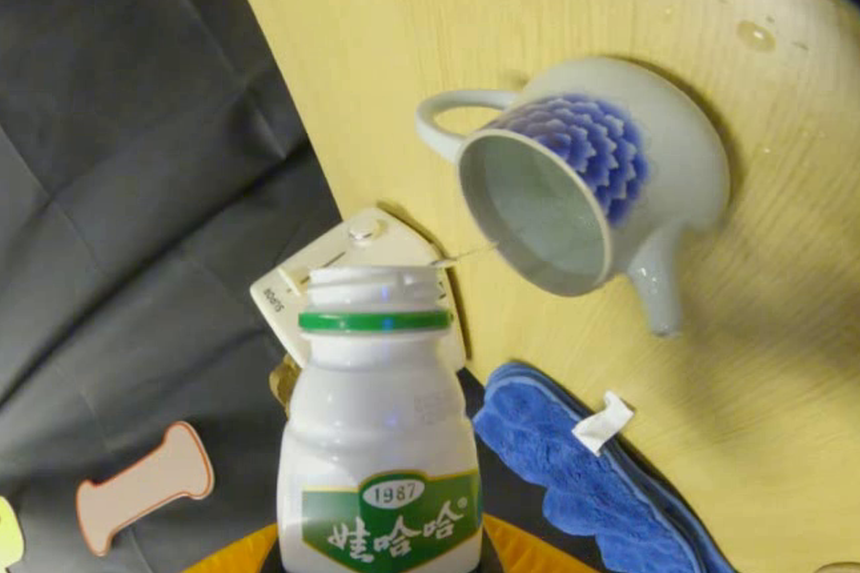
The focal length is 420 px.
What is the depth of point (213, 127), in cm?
52.7
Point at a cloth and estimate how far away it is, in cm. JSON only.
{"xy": [611, 504], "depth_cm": 31.2}
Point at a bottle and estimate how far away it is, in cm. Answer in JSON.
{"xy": [380, 517], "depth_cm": 9.3}
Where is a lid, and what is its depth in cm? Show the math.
Location: (362, 297)
Endpoints: (309, 299), (437, 299)
Size in pixels = 437 - 309 = 128 px
Physical size: about 3.2 cm
Distance = focal length * physical size / size in pixels = 420 * 3.2 / 128 = 10.5 cm
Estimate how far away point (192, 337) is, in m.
0.697
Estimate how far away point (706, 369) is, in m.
0.182
